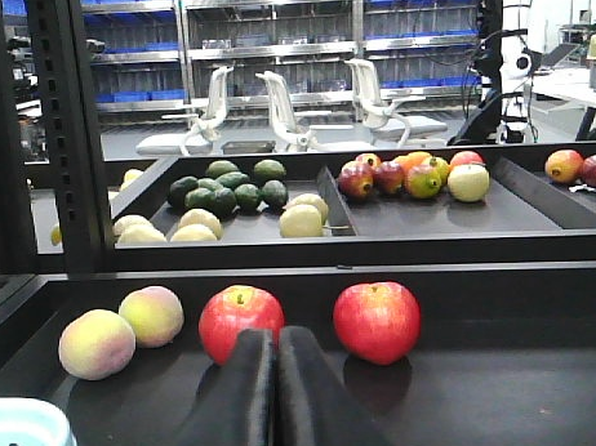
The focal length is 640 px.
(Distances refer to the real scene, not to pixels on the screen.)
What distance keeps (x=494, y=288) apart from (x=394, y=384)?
218 millimetres

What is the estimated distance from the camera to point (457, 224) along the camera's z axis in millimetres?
1221

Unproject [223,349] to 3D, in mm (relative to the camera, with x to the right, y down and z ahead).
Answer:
(-82, 139, 697)

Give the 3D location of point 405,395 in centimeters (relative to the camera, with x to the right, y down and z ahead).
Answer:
(11.1, 17.9, 67.1)

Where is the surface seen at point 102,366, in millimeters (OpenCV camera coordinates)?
(-216, 159, 700)

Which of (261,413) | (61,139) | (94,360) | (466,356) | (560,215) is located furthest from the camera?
(560,215)

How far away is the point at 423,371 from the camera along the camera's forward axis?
71.6cm

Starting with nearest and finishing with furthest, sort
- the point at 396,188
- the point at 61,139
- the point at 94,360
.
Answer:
1. the point at 94,360
2. the point at 61,139
3. the point at 396,188

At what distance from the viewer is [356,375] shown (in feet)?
2.337

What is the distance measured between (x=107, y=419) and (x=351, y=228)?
549 millimetres

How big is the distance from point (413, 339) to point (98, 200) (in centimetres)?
46.8

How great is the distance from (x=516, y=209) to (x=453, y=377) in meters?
0.686

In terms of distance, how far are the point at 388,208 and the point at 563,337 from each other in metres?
0.600

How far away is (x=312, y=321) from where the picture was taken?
2.754ft

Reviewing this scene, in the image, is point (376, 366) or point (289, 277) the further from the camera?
point (289, 277)

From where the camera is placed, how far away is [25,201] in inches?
36.00

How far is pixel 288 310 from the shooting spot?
2.757 ft

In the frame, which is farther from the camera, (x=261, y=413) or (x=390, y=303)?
(x=390, y=303)

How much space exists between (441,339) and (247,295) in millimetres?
247

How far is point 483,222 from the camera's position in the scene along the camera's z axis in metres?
1.234

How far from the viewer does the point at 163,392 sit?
0.695 m

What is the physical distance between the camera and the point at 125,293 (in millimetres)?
843

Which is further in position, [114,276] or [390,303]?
[114,276]
